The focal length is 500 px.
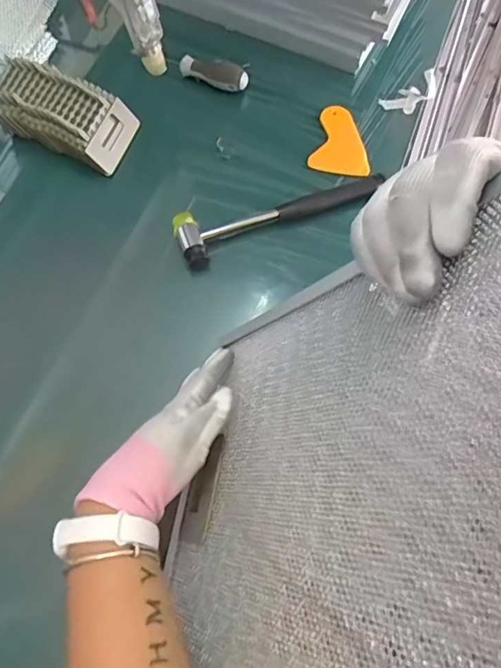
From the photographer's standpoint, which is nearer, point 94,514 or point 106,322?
point 94,514

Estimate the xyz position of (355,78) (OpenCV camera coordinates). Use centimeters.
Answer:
(13.8, -33.5, 65.3)

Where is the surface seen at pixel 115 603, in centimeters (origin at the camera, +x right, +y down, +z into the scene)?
(-8.1, 16.0, 30.4)

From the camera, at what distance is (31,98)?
1.846ft

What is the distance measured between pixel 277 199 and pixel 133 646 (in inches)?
29.97

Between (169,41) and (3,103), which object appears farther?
(169,41)

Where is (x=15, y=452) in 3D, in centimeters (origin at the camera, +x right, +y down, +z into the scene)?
(-34.8, 17.6, 75.1)

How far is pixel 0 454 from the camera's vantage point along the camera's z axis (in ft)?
2.420

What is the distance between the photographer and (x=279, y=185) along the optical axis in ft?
2.914

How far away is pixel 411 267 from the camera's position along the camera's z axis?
246 millimetres

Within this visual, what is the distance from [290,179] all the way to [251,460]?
2.019 feet

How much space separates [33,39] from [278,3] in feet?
1.010

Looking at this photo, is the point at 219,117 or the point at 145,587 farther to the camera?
the point at 219,117

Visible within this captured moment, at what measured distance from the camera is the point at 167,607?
32.3 centimetres

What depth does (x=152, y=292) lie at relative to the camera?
2.854ft

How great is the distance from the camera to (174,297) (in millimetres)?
887

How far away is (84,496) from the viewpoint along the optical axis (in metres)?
0.340

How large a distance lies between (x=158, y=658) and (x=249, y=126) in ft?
2.374

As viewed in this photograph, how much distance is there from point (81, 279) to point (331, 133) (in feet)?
1.489

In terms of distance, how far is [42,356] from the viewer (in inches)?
30.95

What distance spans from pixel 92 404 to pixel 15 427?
0.120 metres

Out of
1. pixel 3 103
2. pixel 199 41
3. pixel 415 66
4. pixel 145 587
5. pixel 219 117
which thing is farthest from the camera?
pixel 415 66

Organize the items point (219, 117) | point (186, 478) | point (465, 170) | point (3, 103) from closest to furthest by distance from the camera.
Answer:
point (465, 170) < point (186, 478) < point (3, 103) < point (219, 117)
